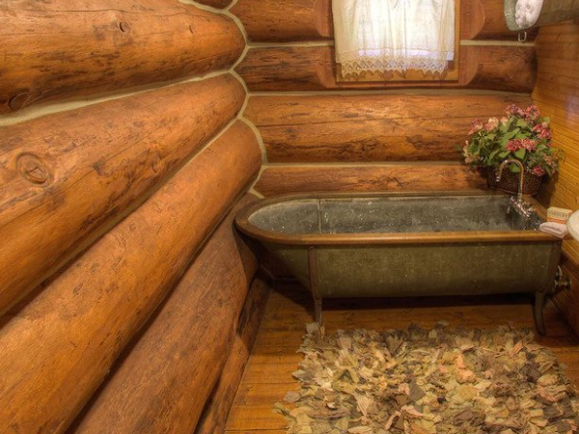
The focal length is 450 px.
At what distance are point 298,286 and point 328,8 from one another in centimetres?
191

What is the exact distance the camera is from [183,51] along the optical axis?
2.08m

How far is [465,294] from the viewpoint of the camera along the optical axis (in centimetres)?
251

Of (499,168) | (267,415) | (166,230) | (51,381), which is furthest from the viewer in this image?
(499,168)

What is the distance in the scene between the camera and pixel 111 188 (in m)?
1.40

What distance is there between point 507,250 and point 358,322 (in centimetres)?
101

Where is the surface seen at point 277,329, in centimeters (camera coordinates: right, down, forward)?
(-6, 68, 282)

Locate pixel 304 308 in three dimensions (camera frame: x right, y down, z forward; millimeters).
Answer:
(114, 595, 3001)

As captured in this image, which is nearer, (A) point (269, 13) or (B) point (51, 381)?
(B) point (51, 381)

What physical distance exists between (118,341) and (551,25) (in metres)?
2.85

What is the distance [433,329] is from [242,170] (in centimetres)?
150

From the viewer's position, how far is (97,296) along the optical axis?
132cm

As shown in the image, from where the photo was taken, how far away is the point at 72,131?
1.32m

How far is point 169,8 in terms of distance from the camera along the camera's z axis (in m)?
1.97

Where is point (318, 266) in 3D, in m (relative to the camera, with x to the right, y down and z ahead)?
(0.18, 0.27, 2.53)

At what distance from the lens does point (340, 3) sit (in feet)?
9.21

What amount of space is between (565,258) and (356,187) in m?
1.45

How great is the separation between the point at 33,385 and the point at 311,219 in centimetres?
220

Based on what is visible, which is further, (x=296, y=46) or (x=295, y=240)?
(x=296, y=46)

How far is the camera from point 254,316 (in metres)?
2.77

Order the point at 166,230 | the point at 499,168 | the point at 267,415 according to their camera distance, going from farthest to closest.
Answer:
the point at 499,168 > the point at 267,415 > the point at 166,230

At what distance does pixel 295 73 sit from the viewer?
308 cm

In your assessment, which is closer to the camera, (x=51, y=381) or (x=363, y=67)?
(x=51, y=381)
